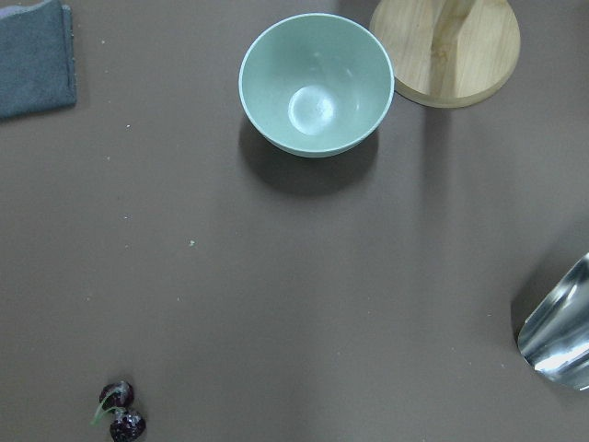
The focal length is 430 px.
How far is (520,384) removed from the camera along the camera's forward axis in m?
0.36

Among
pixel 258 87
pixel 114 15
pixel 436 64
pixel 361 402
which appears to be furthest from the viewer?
pixel 114 15

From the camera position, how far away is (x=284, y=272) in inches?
15.28

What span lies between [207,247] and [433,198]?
0.21 meters

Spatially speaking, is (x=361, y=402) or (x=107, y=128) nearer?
(x=361, y=402)

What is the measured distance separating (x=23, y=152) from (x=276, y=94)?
25.9 cm

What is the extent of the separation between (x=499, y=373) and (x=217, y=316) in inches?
9.77

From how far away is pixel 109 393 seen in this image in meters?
0.35

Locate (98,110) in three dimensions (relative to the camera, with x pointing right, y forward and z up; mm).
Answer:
(-199, 430, 110)

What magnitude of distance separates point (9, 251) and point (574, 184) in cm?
53.5

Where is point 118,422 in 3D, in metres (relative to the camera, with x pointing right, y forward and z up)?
(-0.144, 0.346, -0.165)

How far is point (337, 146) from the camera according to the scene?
35.7 cm

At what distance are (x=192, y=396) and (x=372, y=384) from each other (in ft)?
0.51

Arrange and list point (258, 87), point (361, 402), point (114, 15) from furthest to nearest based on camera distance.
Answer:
point (114, 15)
point (258, 87)
point (361, 402)

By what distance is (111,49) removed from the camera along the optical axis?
1.461 ft

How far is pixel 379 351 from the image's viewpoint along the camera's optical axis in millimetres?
370

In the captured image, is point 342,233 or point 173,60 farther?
point 173,60

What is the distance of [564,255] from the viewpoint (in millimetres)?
383

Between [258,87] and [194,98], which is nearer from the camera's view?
[258,87]

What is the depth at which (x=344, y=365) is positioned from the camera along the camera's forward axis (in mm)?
368

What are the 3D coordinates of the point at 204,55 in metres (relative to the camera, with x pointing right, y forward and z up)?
(-0.094, 0.440, 0.170)

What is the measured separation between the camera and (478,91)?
41.1 centimetres

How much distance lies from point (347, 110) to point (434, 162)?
97 millimetres
